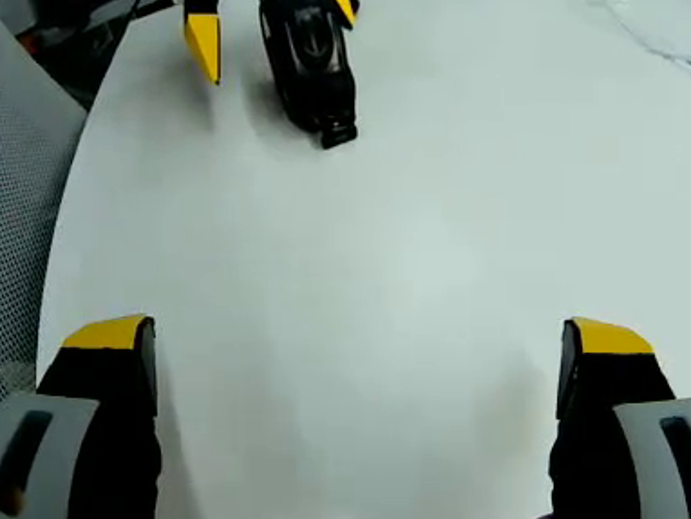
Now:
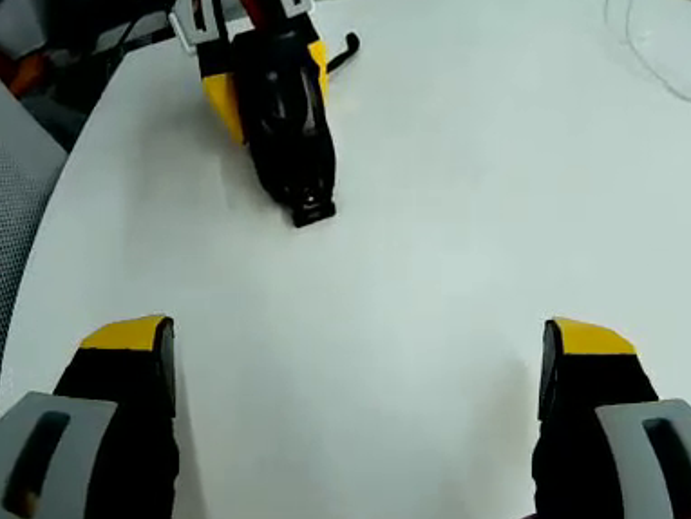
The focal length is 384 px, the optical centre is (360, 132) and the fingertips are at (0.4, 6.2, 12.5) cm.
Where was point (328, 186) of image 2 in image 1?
[352, 116]
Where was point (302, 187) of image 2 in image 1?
[328, 115]
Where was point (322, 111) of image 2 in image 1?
[344, 51]
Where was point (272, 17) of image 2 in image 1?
out of view
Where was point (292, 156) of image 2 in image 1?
[316, 91]
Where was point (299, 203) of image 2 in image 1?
[327, 127]
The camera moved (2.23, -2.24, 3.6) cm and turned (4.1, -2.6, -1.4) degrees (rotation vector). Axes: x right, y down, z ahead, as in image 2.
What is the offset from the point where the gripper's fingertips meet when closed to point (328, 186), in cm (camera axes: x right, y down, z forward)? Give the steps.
Match in image 1: (352, 116)
Lens distortion: small
Without the rotation = (352, 116) rotated by (-4.1, 2.6, 1.4) degrees = (369, 144)
Disparity in y = 144 - 186 = -42 px
Pixels from centre = 144 - 132 = 12 px
Depth = (focal length · move down - pixels from centre · move ahead) / disparity = (384 · (-2.24) - 12 · 3.6) / (-42) = (-860.16 - 43.2) / (-42) = -903.36 / (-42) = 21.5 cm
Right of the camera = (x - centre x) · depth / focal length = (328 - 360) · 21.5 / 384 = -1.8 cm
Down from the camera = (y - centre y) · depth / focal length = (186 - 132) · 21.5 / 384 = 3.0 cm
Offset = (right, down, depth) - fingertips = (-1.8, 3.0, 21.5) - (0.4, 6.2, 12.5) = (-2.2, -3.2, 9.0) cm
Between the fingers? no
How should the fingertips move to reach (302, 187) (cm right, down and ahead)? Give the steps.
Match in image 1: (328, 115)
Lens distortion: small
Without the rotation = (328, 115) rotated by (-4.1, 2.6, 1.4) degrees = (346, 142)
Disparity in y = 142 - 187 = -45 px
Pixels from centre = 142 - 132 = 10 px
Depth = (focal length · move down - pixels from centre · move ahead) / disparity = (384 · (-2.24) - 10 · 3.6) / (-45) = (-860.16 - 36) / (-45) = -896.16 / (-45) = 19.9 cm
Right of the camera = (x - centre x) · depth / focal length = (302 - 360) · 19.9 / 384 = -3.0 cm
Down from the camera = (y - centre y) · depth / focal length = (187 - 132) · 19.9 / 384 = 2.9 cm
Offset = (right, down, depth) - fingertips = (-3.0, 2.9, 19.9) - (0.4, 6.2, 12.5) = (-3.4, -3.3, 7.4) cm
Between the fingers? no
